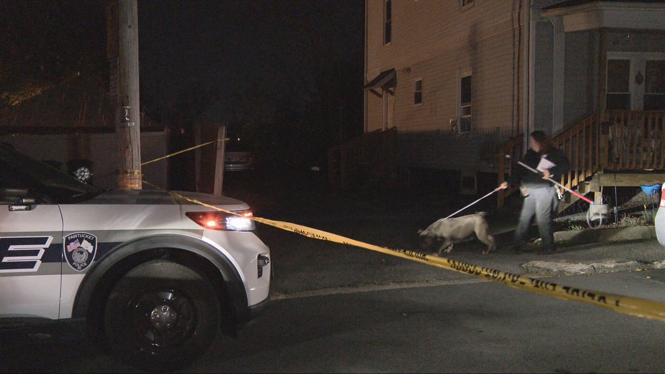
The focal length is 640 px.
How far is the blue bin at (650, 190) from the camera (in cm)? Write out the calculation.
Opposite edges: (640, 188), (660, 187)
Actual size ≈ 34.5 cm
Apparent size = √((660 - 640)² + (188 - 187)²) = 20 px
Depth = focal length × actual size / apparent size = 640 × 34.5 / 20 = 1104.0 cm
